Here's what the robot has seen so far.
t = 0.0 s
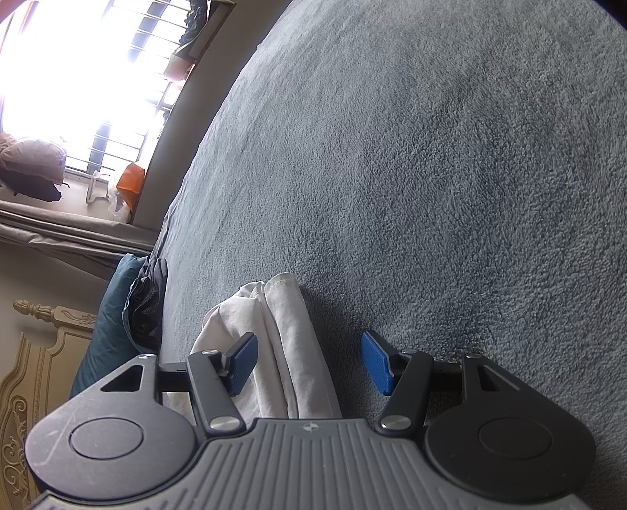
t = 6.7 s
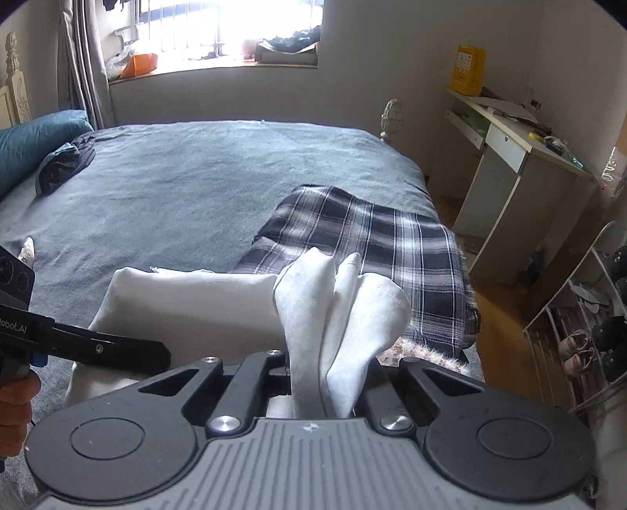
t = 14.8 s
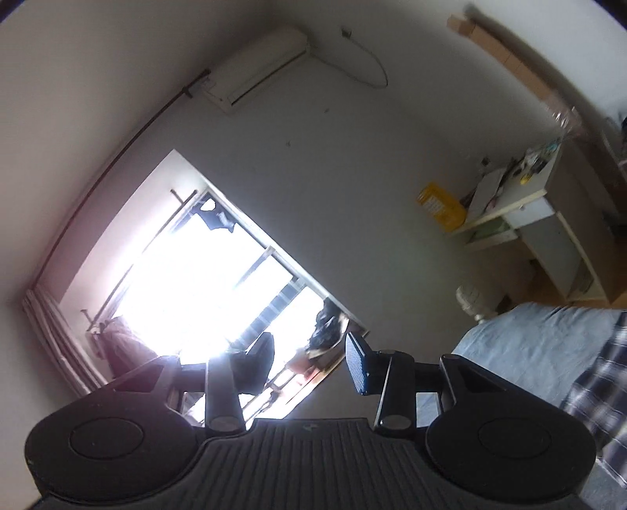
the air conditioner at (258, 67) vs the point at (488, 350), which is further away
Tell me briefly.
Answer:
The more distant is the air conditioner at (258, 67).
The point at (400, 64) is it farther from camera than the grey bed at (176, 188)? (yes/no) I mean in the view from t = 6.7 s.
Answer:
yes
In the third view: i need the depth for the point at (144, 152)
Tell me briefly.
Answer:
It's roughly 1.724 m from the lens.
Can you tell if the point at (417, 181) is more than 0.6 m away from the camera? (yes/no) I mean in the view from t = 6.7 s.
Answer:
yes
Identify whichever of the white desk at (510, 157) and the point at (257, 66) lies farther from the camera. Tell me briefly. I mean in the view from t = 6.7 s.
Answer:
I'd go with the point at (257, 66).
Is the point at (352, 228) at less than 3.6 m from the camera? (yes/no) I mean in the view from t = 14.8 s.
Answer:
yes
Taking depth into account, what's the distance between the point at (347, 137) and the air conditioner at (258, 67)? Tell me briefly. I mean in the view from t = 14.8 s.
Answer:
Around 0.786 m, point to point.
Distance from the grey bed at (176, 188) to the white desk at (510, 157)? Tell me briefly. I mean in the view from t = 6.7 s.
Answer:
It comes to 1.113 m.
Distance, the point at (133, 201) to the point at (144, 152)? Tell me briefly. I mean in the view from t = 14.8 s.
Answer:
Looks like 0.364 m.
